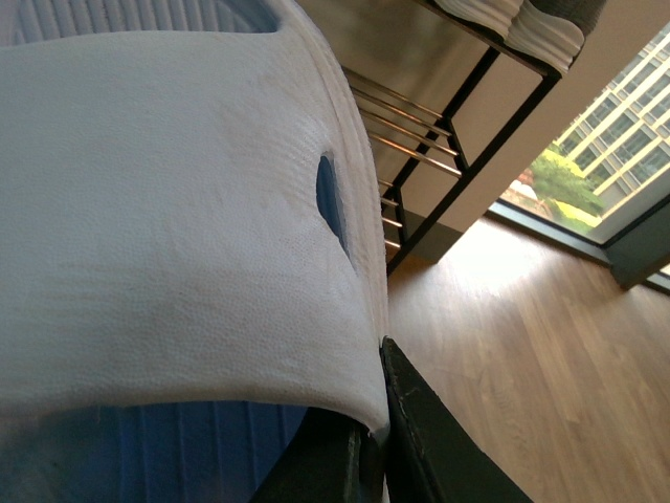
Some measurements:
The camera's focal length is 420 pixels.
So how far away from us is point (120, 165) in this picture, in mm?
67mm.
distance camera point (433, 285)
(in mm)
957mm.
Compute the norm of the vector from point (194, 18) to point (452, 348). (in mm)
825mm.
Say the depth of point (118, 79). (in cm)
7.7cm.
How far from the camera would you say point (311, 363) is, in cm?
6.4cm.
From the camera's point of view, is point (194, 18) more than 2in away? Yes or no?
Yes.
